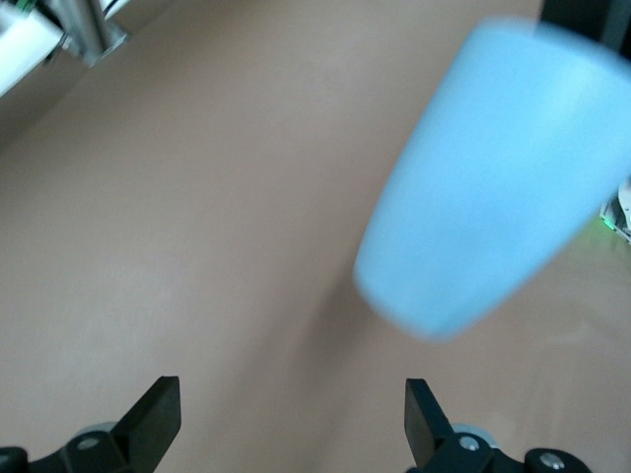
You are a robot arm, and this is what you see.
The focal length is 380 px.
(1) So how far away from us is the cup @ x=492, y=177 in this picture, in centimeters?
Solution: Depth: 18.3 cm.
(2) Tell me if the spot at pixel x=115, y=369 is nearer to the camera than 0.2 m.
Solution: no
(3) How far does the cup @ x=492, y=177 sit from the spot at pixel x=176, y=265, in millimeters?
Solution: It's about 442 mm.
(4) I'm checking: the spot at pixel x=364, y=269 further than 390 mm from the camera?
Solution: no
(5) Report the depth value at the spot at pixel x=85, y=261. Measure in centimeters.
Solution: Depth: 48.7 cm.
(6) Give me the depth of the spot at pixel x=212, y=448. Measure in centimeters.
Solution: 48.9 cm.
